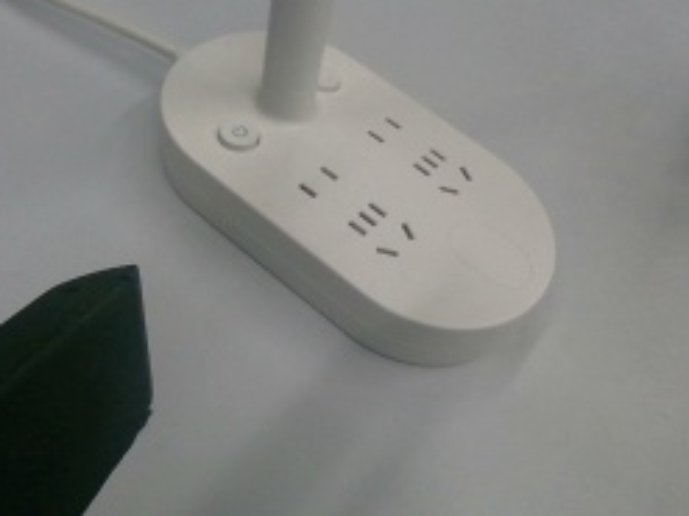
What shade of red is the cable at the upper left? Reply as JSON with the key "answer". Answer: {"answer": "The cable isn't red; it is white or off-white."}
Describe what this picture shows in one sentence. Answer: A white, rounded base with power outlets, a power button and an upright post sits on a pale surface, with a dark green object poking in at the lower left.
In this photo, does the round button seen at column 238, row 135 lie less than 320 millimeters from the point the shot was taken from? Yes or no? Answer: yes
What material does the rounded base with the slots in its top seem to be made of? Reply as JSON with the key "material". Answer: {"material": "plastic"}
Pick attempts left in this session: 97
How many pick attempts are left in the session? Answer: 97 pick attempts
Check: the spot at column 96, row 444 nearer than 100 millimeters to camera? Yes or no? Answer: yes
